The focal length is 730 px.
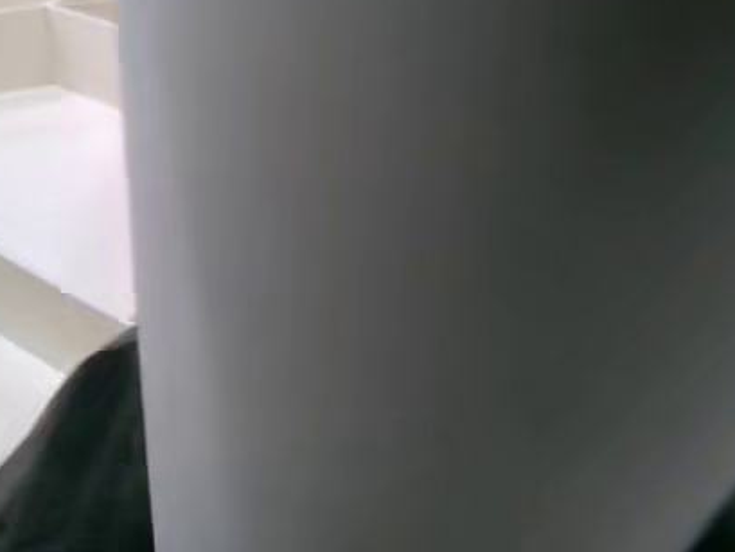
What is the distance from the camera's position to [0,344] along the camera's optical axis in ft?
0.495

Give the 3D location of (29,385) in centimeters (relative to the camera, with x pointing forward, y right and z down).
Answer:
(14.5, -7.0, 2.3)

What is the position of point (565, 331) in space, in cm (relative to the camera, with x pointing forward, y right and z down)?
(5.2, 1.3, 0.4)

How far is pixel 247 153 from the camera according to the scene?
0.049m

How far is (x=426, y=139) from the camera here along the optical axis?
0.046 m

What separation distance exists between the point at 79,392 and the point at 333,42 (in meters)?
0.042

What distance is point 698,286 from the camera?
0.172 feet

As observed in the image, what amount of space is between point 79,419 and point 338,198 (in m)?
0.034

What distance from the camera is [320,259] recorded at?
0.050m

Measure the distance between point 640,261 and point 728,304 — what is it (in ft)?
0.033

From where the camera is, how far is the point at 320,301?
0.052 meters

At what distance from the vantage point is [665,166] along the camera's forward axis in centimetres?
4.6

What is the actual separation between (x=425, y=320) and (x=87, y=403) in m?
0.034

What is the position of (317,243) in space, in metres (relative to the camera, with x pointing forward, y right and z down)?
(0.050, -0.004, -0.002)

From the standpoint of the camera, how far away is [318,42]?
0.044 meters

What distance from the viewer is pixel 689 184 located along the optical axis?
0.047 meters

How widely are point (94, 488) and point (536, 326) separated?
0.037 m
